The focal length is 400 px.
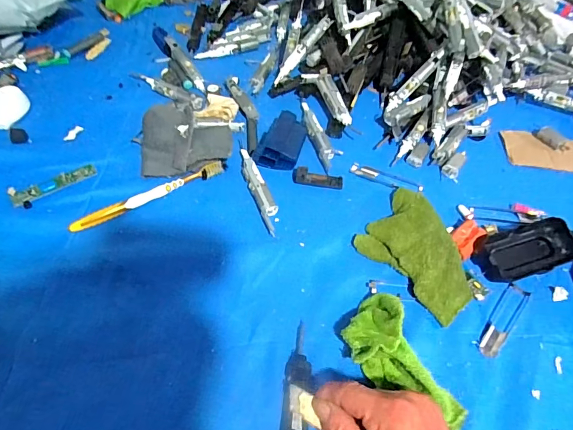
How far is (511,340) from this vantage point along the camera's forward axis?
389 mm

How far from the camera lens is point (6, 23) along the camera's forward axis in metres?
0.57

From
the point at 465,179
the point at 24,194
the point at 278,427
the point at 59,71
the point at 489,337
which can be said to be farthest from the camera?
the point at 59,71

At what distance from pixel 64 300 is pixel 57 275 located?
0.03 m

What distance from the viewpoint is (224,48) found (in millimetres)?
639

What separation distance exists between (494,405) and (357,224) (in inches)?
8.47

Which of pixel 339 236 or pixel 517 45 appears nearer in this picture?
pixel 339 236

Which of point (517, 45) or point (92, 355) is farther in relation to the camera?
point (517, 45)

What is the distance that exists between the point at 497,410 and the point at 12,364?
0.43 m

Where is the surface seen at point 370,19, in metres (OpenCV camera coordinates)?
(0.123, -0.287, 0.586)

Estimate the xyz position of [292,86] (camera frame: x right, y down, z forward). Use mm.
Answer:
(9, -187, 578)

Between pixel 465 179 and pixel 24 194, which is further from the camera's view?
pixel 465 179

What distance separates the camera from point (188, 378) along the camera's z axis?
0.35m

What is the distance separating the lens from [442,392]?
0.34 m

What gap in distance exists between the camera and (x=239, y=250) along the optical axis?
1.402ft

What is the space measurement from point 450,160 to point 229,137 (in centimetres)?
28.7

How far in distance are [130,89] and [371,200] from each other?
0.38 meters

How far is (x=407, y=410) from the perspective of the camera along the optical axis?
11.05 inches

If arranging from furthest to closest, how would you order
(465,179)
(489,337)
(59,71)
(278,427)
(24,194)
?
(59,71) > (465,179) > (24,194) > (489,337) > (278,427)

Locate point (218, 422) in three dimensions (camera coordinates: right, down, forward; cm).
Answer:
(-5.7, 17.4, 33.5)

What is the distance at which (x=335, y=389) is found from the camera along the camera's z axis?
12.28 inches

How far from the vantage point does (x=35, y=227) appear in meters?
0.43
